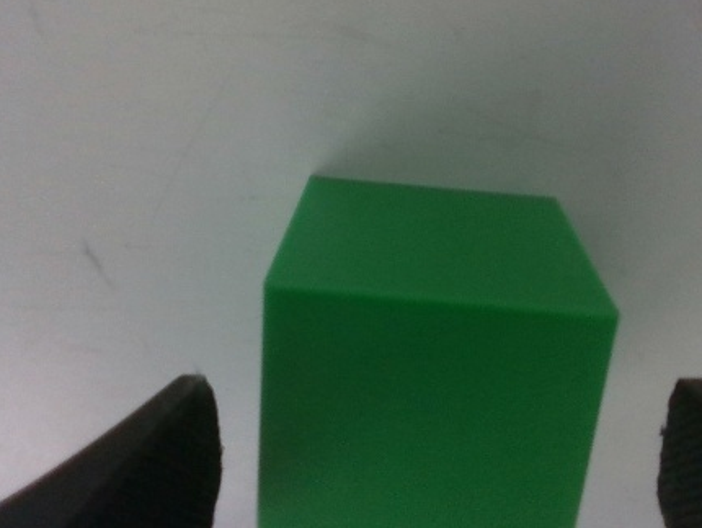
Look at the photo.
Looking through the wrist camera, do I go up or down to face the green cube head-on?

up

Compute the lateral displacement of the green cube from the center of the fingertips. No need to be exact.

left by 1 mm

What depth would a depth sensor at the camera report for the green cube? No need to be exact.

around 111 mm

